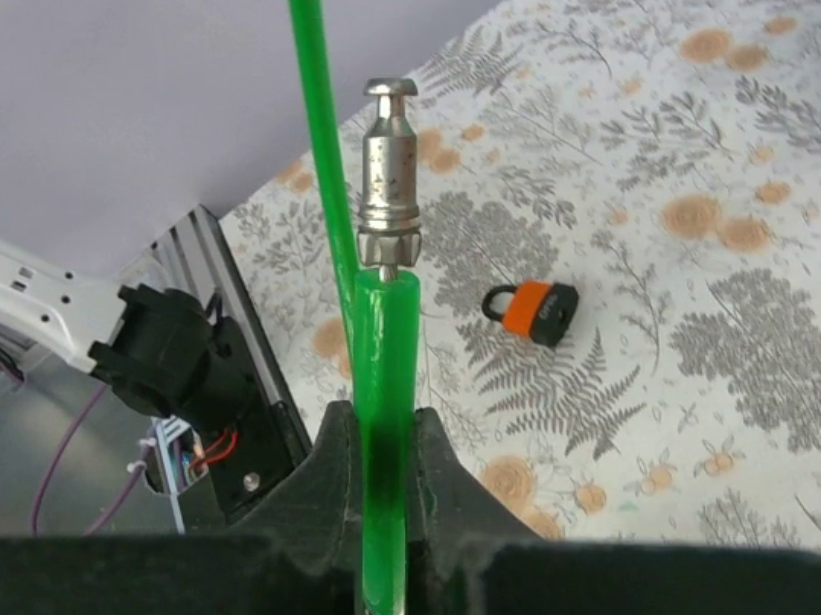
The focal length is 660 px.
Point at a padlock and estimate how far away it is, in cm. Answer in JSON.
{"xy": [536, 317], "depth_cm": 46.8}
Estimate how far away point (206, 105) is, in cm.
72.1
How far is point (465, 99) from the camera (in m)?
0.665
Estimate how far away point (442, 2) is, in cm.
75.1
